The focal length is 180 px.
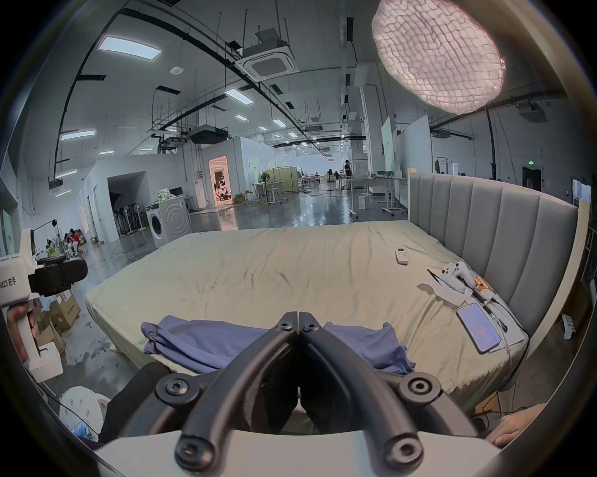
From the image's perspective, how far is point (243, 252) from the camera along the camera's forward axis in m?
0.920

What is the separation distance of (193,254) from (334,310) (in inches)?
36.13

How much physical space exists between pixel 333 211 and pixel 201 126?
20.381 ft

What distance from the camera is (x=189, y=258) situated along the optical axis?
910 mm

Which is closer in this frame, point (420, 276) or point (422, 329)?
point (422, 329)

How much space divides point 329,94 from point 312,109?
1056 mm

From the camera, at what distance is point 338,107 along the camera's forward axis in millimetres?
6371

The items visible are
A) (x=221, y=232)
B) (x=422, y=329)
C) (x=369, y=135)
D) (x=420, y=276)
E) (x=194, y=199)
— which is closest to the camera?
(x=422, y=329)

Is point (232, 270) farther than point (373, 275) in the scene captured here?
Yes

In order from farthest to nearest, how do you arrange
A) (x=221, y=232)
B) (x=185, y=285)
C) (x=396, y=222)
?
(x=221, y=232)
(x=396, y=222)
(x=185, y=285)

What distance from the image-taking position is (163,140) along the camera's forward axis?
530.9 centimetres

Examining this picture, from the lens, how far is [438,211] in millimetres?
725

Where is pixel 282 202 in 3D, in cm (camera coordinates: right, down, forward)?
(-58.2, -125.4, 608.1)

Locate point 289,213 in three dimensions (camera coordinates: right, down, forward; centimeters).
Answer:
(-21.9, -61.5, 432.3)

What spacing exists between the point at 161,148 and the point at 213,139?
246.5 centimetres

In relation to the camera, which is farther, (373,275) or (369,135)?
(369,135)

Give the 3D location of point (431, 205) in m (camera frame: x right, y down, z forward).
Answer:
(0.737, -0.187, 0.789)

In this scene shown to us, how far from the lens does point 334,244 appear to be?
90.9 cm

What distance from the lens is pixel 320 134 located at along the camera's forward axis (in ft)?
23.267

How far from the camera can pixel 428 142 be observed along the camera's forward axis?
1937 mm

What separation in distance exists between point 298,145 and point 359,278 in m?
7.730

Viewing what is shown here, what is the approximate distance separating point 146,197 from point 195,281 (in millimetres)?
7781

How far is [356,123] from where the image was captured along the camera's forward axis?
6268 millimetres
